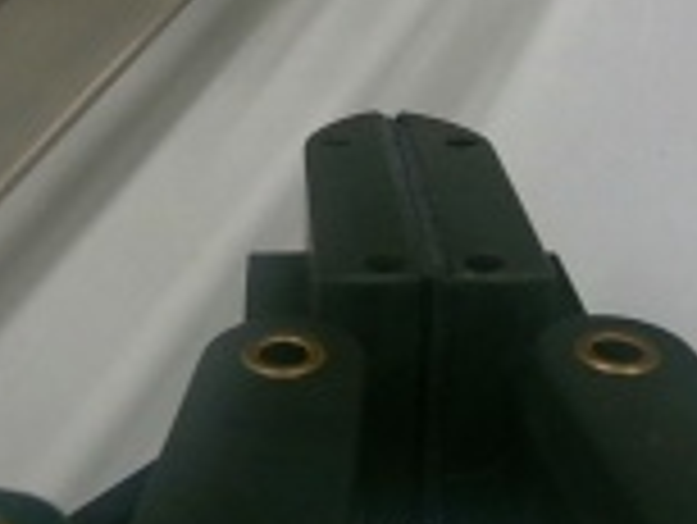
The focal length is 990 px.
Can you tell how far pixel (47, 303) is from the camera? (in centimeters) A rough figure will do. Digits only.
15
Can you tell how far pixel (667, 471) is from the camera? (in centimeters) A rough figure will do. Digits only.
6
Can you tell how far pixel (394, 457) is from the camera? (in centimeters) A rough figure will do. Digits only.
8
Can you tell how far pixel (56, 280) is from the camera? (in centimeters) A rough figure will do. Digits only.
16
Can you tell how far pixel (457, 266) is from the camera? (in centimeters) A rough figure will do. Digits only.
8
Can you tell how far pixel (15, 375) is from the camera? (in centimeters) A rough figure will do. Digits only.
15
